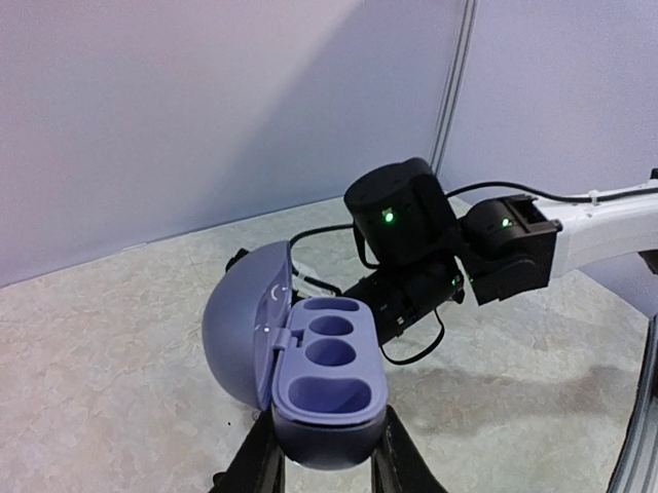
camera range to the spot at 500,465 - 0.287 metres
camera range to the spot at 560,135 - 0.666 metres
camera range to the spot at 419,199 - 0.243 metres
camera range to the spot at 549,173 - 0.716 metres
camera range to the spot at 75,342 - 0.344 metres
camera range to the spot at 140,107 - 0.438 metres
